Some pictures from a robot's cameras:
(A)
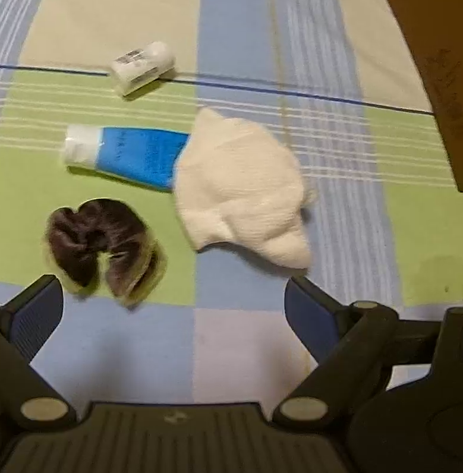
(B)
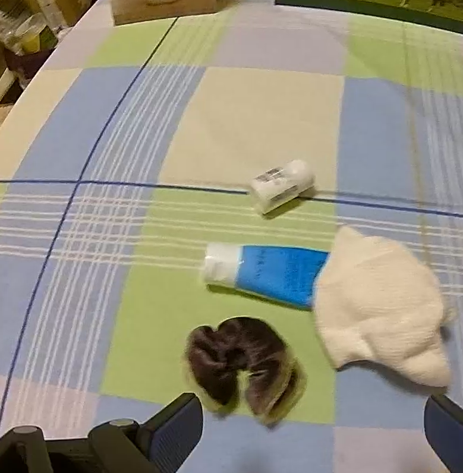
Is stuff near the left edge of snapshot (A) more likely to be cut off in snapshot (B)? no
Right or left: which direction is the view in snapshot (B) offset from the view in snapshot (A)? left
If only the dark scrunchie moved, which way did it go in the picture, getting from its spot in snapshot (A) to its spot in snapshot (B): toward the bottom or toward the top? toward the bottom
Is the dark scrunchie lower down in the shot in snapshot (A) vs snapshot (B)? no
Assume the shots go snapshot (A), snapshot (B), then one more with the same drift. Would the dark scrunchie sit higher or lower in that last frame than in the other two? lower
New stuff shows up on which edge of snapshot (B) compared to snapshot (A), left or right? left
